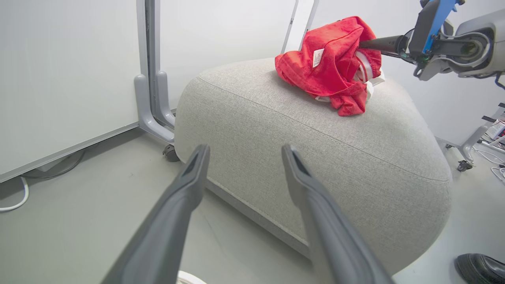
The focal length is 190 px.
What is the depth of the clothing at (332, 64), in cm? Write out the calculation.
Physical size ≈ 16.3 cm
Endpoints: (312, 96), (361, 19)
Apparent size = √((361 - 312)² + (96 - 19)²) = 91 px
Depth = focal length · physical size / apparent size = 190 · 16.3 / 91 = 34.0 cm
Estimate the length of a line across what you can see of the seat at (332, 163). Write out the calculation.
Physical size ≈ 53.1 cm
Endpoints: (175, 126), (451, 191)
Apparent size = √((451 - 175)² + (191 - 126)²) = 284 px
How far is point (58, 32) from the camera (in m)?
0.386
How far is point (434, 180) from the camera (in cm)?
27.0
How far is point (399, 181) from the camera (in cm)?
27.2
